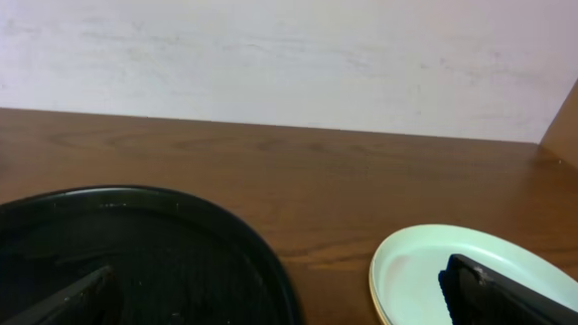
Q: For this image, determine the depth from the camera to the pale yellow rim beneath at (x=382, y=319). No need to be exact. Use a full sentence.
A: The camera sees the pale yellow rim beneath at (x=382, y=319) at a depth of 266 millimeters.
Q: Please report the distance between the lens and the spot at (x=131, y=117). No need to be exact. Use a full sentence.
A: Relative to the camera, the spot at (x=131, y=117) sits at a depth of 583 millimeters.
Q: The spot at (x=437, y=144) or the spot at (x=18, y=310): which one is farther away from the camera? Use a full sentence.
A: As for the spot at (x=437, y=144) and the spot at (x=18, y=310), the farther away is the spot at (x=437, y=144).
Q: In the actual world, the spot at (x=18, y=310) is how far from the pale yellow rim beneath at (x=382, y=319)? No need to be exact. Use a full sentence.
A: The real-world distance between the spot at (x=18, y=310) and the pale yellow rim beneath at (x=382, y=319) is approximately 289 millimeters.
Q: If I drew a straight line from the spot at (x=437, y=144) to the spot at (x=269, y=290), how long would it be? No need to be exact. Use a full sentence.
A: The distance separating the spot at (x=437, y=144) and the spot at (x=269, y=290) is roughly 483 millimeters.
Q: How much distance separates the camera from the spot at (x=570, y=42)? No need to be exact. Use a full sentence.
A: The depth of the spot at (x=570, y=42) is 598 millimeters.
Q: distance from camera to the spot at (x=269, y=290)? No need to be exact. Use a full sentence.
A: The camera depth at the spot at (x=269, y=290) is 287 millimeters.
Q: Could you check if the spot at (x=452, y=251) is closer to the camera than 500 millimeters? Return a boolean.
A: true
